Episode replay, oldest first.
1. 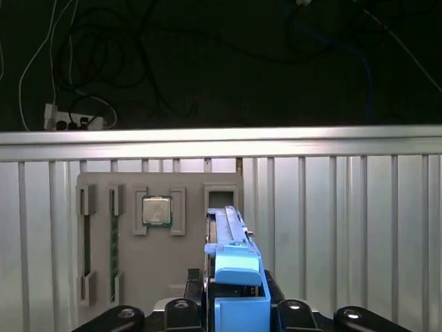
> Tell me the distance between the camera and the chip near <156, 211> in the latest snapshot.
1.3 feet
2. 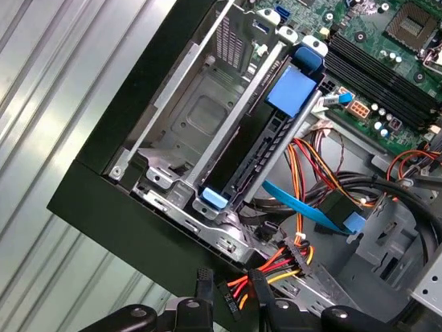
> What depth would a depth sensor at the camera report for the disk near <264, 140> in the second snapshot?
0.7 feet
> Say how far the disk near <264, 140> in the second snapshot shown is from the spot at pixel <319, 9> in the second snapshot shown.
0.7 feet
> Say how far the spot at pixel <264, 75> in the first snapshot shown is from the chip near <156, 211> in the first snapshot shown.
3.2 feet
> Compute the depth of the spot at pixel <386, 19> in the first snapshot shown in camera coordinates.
4.0 feet
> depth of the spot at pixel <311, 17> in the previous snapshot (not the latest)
4.0 feet
